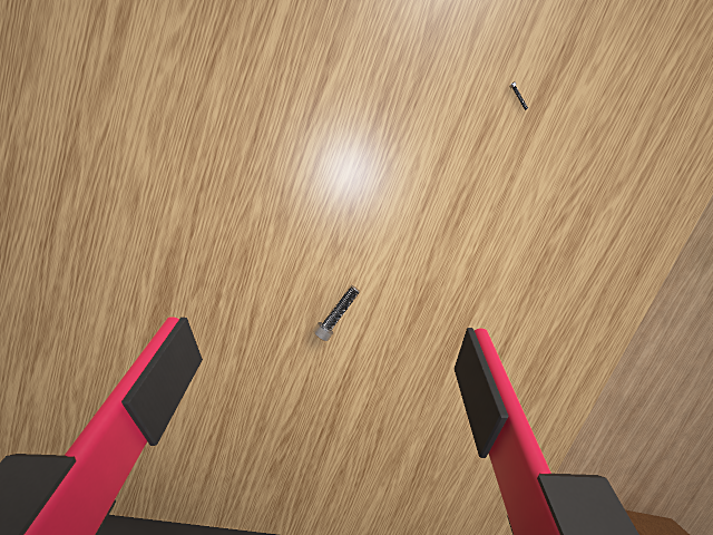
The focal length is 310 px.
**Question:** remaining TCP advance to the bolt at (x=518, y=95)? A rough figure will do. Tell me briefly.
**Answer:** Looks like 19 cm.

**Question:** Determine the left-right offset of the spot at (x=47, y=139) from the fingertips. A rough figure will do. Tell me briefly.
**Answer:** 19 cm to the left, roughly.

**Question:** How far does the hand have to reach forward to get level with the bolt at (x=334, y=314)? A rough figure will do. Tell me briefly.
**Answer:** About 10 cm along the axis.

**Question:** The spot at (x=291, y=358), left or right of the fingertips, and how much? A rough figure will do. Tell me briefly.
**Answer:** For the spot at (x=291, y=358): 5 cm to the left.

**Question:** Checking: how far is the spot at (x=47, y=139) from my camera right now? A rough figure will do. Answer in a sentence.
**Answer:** It's roughly 20 cm from the lens.

